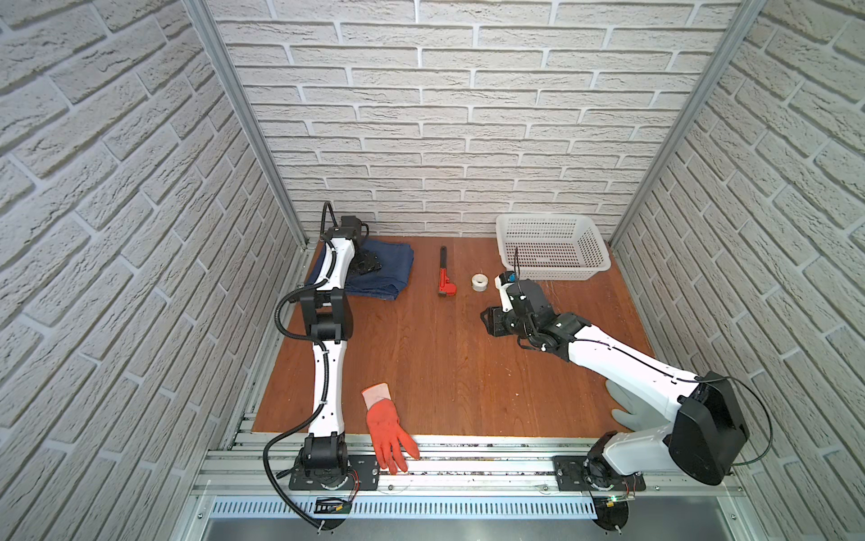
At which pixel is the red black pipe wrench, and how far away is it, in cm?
(446, 288), 108.9 cm
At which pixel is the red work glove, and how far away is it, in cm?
(390, 440), 78.5 cm
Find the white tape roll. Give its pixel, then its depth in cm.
(480, 282), 109.9 cm
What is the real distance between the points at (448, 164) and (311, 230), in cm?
58.6
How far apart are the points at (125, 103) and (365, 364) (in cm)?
73.3
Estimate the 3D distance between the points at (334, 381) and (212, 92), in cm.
74.7
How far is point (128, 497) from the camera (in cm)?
57.5
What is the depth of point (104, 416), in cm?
53.1
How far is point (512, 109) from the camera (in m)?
0.910
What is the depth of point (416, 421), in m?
0.829
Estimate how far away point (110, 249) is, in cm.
53.1
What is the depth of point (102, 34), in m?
0.519
